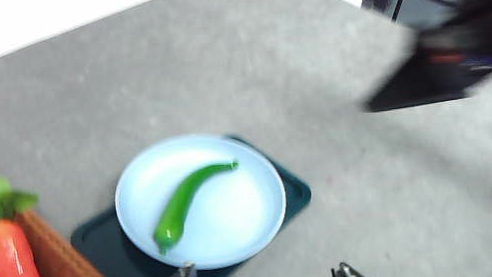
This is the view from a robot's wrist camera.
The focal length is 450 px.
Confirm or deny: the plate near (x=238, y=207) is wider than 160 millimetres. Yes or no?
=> yes
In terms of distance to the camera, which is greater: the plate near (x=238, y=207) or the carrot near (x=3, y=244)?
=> the plate
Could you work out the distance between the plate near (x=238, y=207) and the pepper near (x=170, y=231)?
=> 98 millimetres
